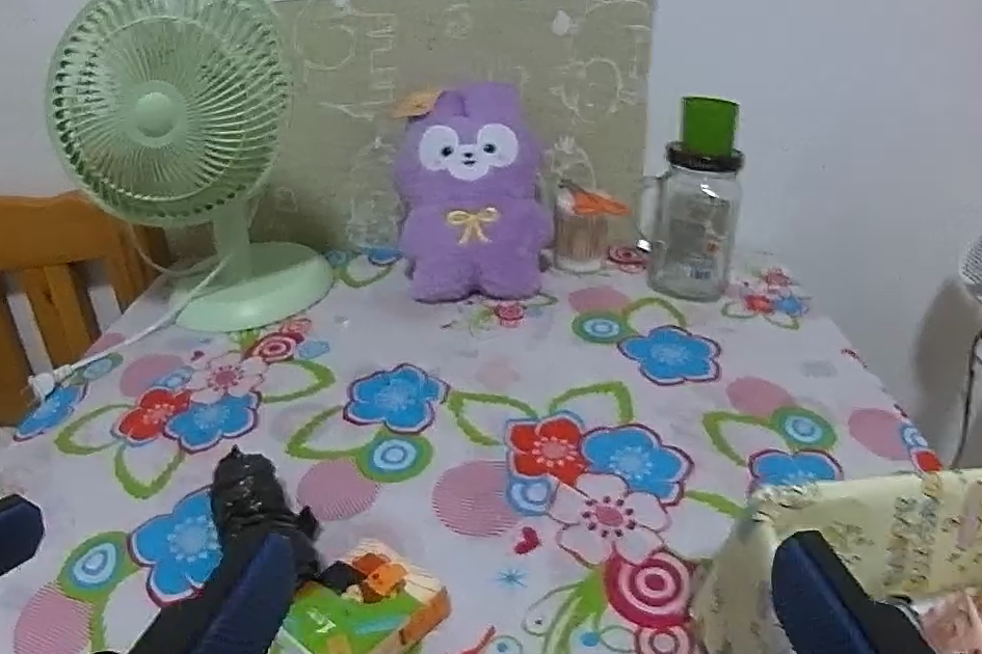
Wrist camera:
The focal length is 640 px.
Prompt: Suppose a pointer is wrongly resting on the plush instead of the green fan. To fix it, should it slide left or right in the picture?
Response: Left

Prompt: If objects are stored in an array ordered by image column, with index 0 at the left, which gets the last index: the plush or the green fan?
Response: The plush

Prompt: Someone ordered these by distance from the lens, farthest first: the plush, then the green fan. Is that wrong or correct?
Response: Correct

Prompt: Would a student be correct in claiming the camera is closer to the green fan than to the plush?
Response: Yes

